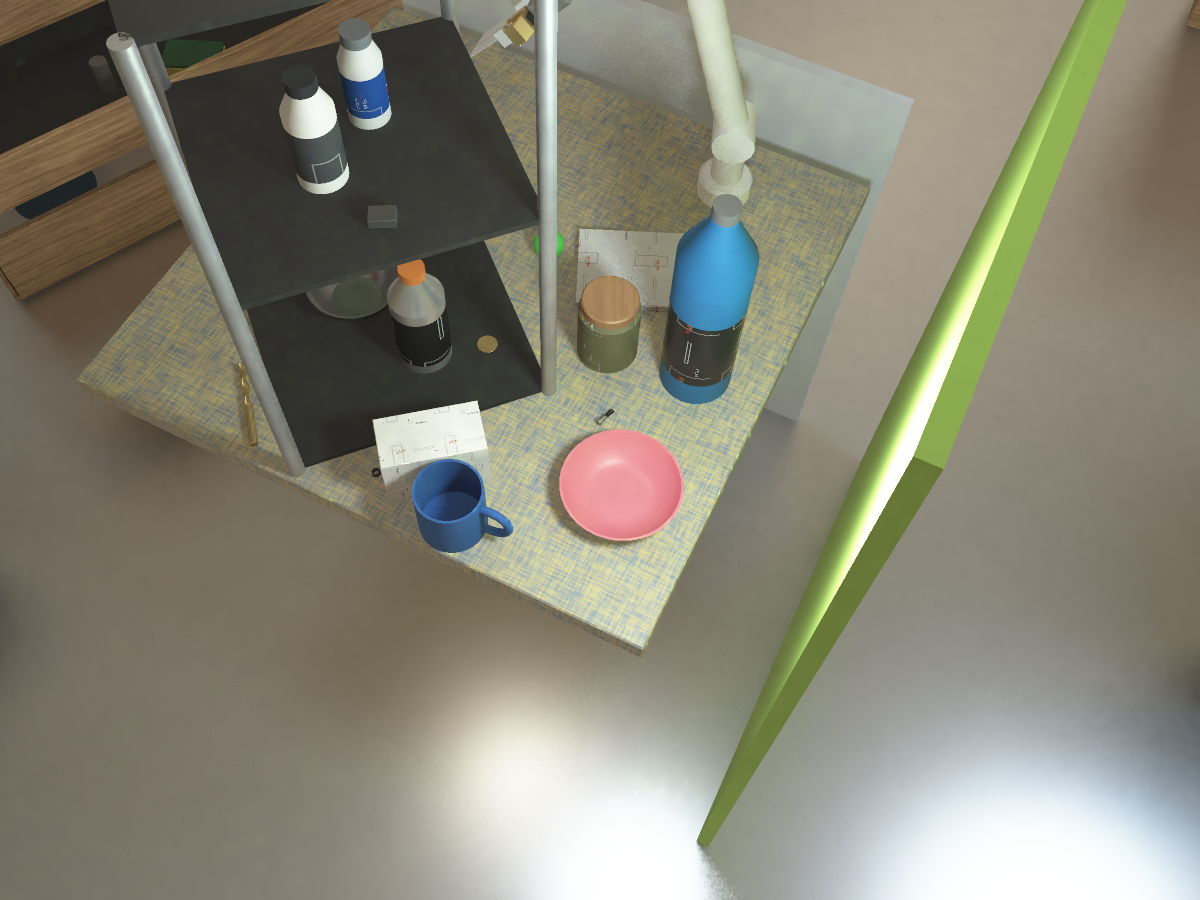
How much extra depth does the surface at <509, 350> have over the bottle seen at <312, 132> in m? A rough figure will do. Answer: 0.4
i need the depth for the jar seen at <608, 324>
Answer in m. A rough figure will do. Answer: 1.3
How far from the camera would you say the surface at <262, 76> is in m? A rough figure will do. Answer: 1.2
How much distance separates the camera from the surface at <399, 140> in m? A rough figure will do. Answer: 1.2
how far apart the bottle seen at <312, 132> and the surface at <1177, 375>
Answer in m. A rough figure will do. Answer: 1.9
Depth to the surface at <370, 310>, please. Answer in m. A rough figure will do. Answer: 1.5
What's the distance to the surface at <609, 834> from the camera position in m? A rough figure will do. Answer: 1.8
